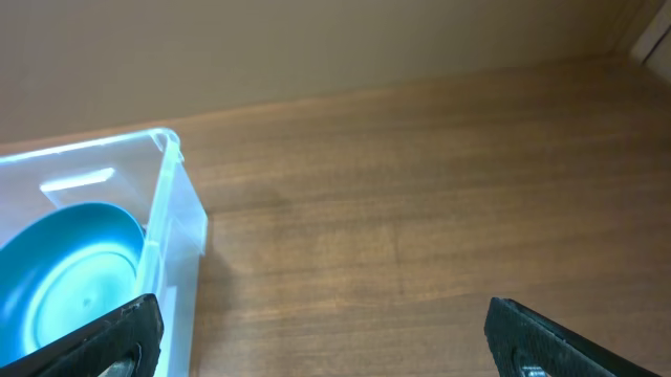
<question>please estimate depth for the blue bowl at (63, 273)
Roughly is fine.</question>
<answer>I'd estimate 39 cm.</answer>
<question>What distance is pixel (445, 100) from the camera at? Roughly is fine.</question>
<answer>Roughly 57 cm from the viewpoint.</answer>
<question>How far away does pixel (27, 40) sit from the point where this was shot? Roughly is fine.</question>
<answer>I'd estimate 49 cm.</answer>
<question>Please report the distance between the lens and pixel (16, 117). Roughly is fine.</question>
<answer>Somewhere near 59 cm.</answer>
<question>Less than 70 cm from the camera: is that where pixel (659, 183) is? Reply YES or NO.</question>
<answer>YES</answer>
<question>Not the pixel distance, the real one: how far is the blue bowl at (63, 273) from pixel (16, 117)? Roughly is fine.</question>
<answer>I get 38 cm.</answer>
